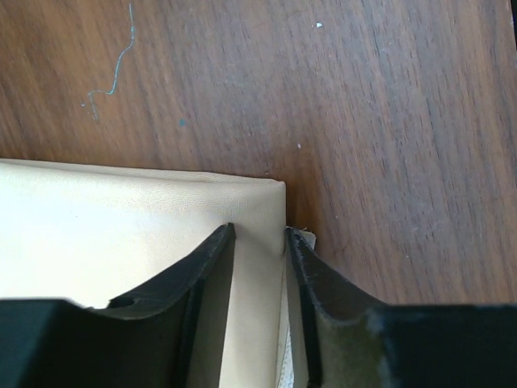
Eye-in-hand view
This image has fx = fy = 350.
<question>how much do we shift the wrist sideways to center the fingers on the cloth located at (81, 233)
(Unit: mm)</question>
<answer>86 millimetres left</answer>
